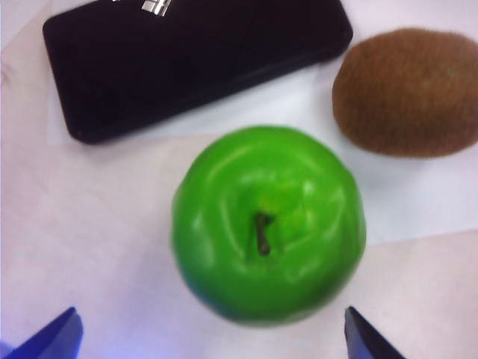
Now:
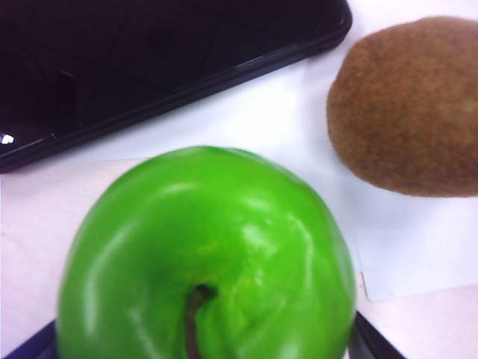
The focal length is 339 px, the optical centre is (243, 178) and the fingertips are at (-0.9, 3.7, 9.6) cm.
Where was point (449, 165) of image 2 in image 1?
[413, 125]
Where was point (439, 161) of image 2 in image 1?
[406, 122]
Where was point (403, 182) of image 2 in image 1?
[384, 142]
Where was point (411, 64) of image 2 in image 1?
[387, 58]
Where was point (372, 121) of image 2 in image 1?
[361, 97]
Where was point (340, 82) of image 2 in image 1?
[341, 73]
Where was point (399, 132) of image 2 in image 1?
[380, 102]
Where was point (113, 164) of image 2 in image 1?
[172, 140]
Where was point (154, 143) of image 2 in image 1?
[203, 125]
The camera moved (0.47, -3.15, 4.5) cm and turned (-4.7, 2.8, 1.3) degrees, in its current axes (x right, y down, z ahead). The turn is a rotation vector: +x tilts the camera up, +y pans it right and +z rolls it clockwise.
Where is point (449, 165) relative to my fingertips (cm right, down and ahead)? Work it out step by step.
In image 1: (413, 125)
Lens distortion: small
With the camera's turn undone = (413, 125) rotated by (4.7, -2.8, -1.3) degrees = (394, 94)
Shift in y = 94 - 165 = -71 px
Pixels from centre = 94 - 178 = -84 px
Depth = (focal length * move down - pixels from centre * move ahead) / shift = (339 * (-3.15) - (-84) * 4.5) / (-71) = (-1067.85 - (-378)) / (-71) = -689.85 / (-71) = 9.7 cm
Right of the camera = (x - centre x) * depth / focal length = (449 - 243) * 9.7 / 339 = 5.9 cm
Down from the camera = (y - centre y) * depth / focal length = (165 - 178) * 9.7 / 339 = -0.4 cm
Offset = (right, down, depth) - fingertips = (5.9, -0.4, 9.7) - (-0.9, 3.7, 9.6) = (6.8, -4.1, 0.1) cm
If I closed now, would that point be between the fingertips? no
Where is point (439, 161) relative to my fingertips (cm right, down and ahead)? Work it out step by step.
In image 1: (406, 122)
Lens distortion: small
With the camera's turn undone = (406, 122) rotated by (4.7, -2.8, -1.3) degrees = (387, 91)
Shift in y = 91 - 161 = -70 px
Pixels from centre = 91 - 178 = -87 px
Depth = (focal length * move down - pixels from centre * move ahead) / shift = (339 * (-3.15) - (-87) * 4.5) / (-70) = (-1067.85 - (-391.5)) / (-70) = -676.35 / (-70) = 9.7 cm
Right of the camera = (x - centre x) * depth / focal length = (439 - 243) * 9.7 / 339 = 5.6 cm
Down from the camera = (y - centre y) * depth / focal length = (161 - 178) * 9.7 / 339 = -0.5 cm
Offset = (right, down, depth) - fingertips = (5.6, -0.5, 9.7) - (-0.9, 3.7, 9.6) = (6.5, -4.2, 0.1) cm
If I closed now, would that point be between the fingertips? no
